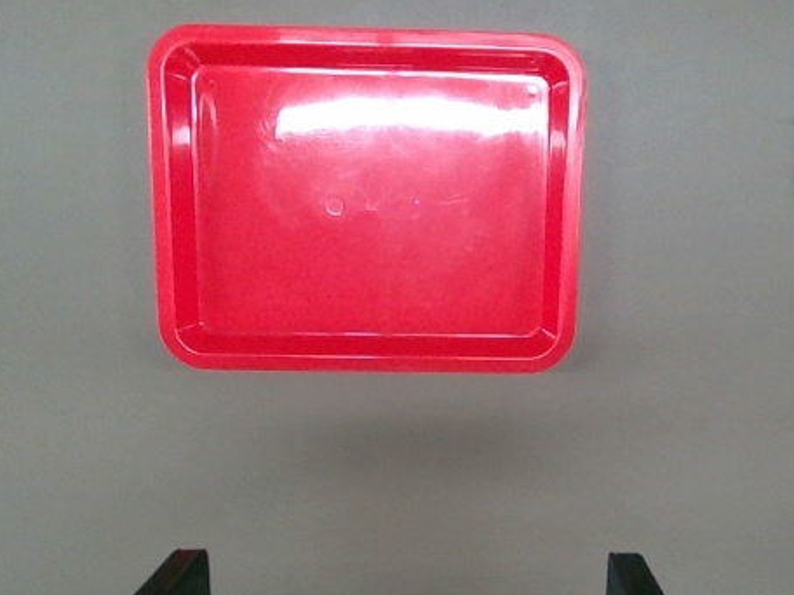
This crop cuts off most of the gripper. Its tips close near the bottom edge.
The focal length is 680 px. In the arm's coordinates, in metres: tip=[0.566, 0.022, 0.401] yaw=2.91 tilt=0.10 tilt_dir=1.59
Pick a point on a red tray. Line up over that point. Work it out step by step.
Red tray: pixel (366, 195)
Going straight down, the gripper lands at: (428, 297)
Offset right in the picture ~ -0.048 m
Offset up in the picture ~ 0.084 m
Picture right, in the arm's axes = (cos(yaw), sin(yaw)) = (cos(2.91), sin(2.91)) = (-0.973, 0.230)
Picture up, in the arm's axes = (-sin(yaw), cos(yaw)) = (-0.230, -0.973)
Move = offset right * picture right + offset up * picture up = -0.048 * (-0.973, 0.230) + 0.084 * (-0.230, -0.973) = (0.027, -0.093) m
New position = tip + move = (0.566, 0.022) + (0.027, -0.093) = (0.593, -0.071) m
Length of the move = sqrt(0.027**2 + (-0.093)**2) = 0.097 m
Lined up before the move (within 0.02 m)? 0.097 >= 0.02, so no
